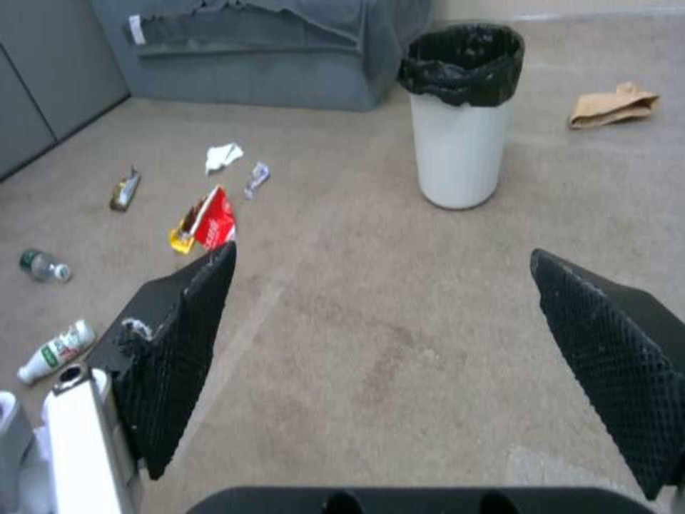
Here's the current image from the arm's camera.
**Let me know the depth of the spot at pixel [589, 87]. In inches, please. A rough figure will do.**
Approx. 43in

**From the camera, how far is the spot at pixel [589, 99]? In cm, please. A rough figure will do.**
Approx. 97cm

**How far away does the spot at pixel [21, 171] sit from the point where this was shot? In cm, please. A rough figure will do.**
Approx. 155cm

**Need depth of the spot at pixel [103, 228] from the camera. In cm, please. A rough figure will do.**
Approx. 111cm

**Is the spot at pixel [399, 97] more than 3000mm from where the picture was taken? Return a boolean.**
False

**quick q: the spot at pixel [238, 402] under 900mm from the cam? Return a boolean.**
True

